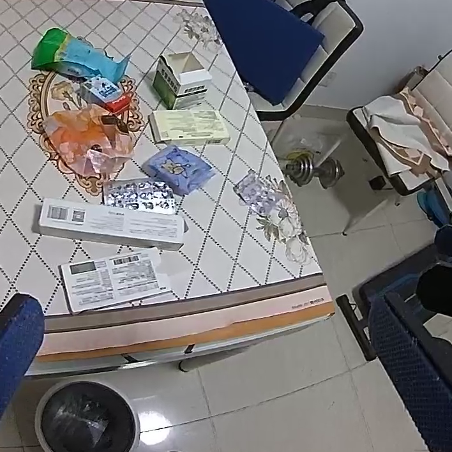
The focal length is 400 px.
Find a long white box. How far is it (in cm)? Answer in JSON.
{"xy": [113, 223], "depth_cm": 53.1}
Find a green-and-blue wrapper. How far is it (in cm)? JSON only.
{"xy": [75, 53], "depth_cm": 65.9}
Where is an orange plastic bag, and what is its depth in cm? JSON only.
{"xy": [85, 136], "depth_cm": 60.5}
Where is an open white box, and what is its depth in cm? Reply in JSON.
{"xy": [182, 79], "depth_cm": 68.4}
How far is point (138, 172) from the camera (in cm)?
60.1
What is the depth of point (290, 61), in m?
1.357
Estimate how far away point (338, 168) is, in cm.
186.2
